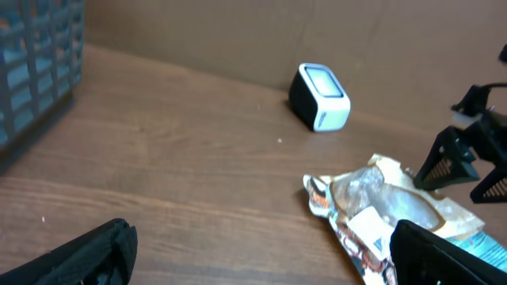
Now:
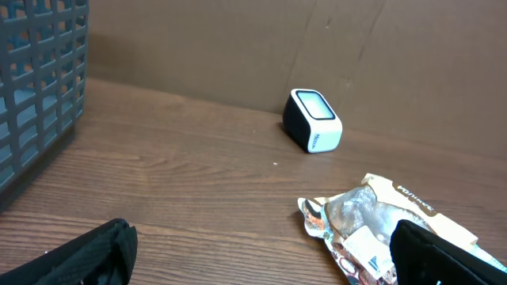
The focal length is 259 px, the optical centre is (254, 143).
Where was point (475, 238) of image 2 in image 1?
[482, 223]
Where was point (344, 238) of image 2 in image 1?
[349, 218]
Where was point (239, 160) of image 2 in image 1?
[243, 135]
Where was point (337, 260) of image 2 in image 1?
[341, 240]
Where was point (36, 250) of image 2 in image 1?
[33, 217]
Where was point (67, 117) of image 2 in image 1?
[64, 82]
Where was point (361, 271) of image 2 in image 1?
[365, 252]
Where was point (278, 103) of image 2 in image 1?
[284, 79]
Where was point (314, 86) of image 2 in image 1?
[323, 61]
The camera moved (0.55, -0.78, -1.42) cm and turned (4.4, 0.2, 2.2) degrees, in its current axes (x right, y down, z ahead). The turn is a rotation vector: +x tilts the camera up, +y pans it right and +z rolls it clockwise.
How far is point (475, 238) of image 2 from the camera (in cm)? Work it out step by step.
Same point in image 1: (482, 223)
Lens distortion: small
Corrected for the turn = (482, 223) rotated by (-4.4, -0.2, -2.2) degrees = (490, 236)
Disparity in x = 490 - 475 = 15 px
Pixels from centre = 490 - 254 = 236 px
Depth = (focal length * move right - pixels from centre * move ahead) / disparity = (259 * 0.55 - 236 * (-1.42)) / 15 = (142.45 - (-335.12)) / 15 = 477.57 / 15 = 31.8 cm
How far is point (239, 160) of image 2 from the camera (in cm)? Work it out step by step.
Same point in image 1: (243, 135)
Lens distortion: small
Corrected for the turn = (243, 135) rotated by (-4.4, -0.2, -2.2) degrees = (242, 155)
Disparity in y = 155 - 160 = -5 px, too small to triangulate
Depth by eye ≈ 43.4 cm
